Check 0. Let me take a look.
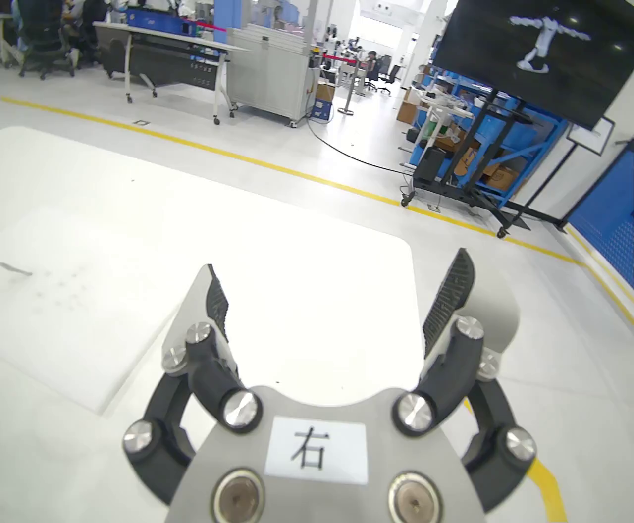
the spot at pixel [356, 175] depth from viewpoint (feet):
7.9
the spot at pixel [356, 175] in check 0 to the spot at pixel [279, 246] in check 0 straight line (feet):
7.2
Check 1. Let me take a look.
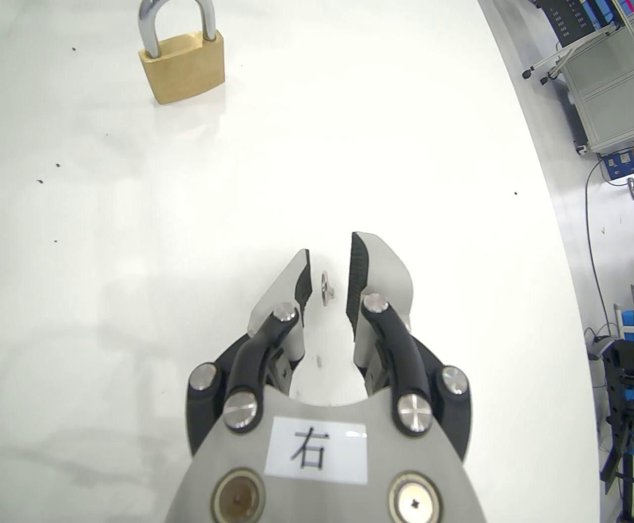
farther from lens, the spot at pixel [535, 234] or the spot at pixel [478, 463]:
spot at pixel [535, 234]
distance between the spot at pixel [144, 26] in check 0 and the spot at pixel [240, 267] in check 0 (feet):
10.7
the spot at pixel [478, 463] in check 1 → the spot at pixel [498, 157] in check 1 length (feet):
0.9
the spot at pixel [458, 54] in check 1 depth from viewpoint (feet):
0.8
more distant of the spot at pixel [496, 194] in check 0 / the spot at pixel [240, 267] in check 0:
spot at pixel [496, 194] in check 0
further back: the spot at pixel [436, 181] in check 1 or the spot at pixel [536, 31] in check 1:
spot at pixel [536, 31] in check 1
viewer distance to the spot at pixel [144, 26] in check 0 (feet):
6.9
